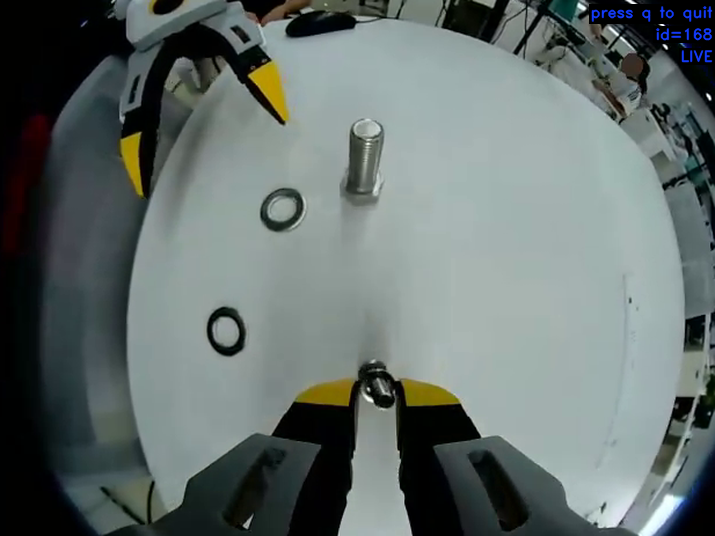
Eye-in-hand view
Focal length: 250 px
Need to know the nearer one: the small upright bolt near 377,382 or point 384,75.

The small upright bolt near 377,382

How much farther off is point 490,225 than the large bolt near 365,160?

About 1.8 inches

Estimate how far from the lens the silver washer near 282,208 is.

About 6.9 inches

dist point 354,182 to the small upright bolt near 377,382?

About 5.0 inches

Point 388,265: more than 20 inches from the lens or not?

No

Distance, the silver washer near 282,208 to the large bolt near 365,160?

About 3.0 inches

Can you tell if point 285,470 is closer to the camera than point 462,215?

Yes

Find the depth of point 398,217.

About 7.0 inches

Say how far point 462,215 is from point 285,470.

About 7.6 inches

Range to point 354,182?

About 6.3 inches

